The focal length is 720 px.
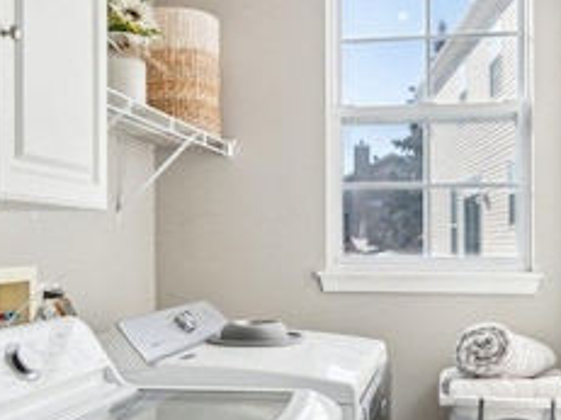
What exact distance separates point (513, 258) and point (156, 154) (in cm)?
145

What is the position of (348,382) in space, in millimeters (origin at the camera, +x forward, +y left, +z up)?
(1701, -168, -422)

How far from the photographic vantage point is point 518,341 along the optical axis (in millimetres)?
2371

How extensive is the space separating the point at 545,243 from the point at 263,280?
1.08m

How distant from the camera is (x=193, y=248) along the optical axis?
288cm

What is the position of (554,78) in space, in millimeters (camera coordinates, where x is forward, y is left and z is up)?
(2646, -1025, 480)

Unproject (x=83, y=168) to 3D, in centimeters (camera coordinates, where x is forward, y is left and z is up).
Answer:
(173, 46, 9)

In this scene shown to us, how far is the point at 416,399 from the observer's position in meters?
2.64

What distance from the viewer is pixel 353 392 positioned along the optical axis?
1.68 m

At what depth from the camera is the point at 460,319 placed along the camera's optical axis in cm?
262

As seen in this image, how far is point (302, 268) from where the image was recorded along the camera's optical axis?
9.13 feet

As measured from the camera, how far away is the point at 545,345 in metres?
2.50

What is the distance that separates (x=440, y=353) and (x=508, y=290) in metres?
0.35

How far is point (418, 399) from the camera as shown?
263 cm

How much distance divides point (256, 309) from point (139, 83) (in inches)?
40.3

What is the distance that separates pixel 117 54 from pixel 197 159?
76 centimetres

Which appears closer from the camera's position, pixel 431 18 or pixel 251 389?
pixel 251 389

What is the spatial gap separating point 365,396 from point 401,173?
1.16 m

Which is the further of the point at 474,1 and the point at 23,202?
the point at 474,1

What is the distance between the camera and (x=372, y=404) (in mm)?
2017

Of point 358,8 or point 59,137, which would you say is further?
point 358,8
